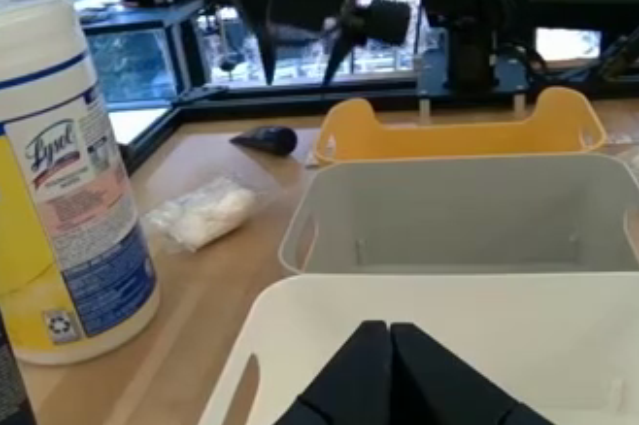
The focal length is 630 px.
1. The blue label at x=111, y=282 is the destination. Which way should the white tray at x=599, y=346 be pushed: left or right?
left
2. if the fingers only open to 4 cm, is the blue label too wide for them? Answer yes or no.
Yes
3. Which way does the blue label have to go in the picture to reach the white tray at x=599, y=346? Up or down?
down
